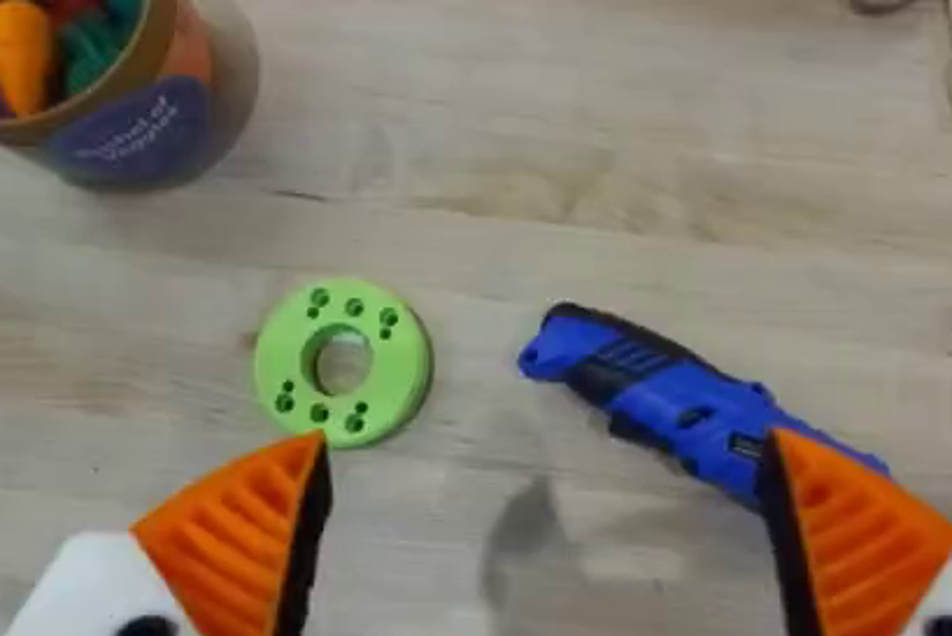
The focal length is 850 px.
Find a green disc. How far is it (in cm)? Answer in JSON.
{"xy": [340, 306], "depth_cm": 44.0}
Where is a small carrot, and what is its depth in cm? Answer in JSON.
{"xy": [19, 33], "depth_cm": 39.9}
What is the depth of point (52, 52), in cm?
41.5
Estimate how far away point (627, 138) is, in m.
0.465
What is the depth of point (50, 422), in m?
0.465
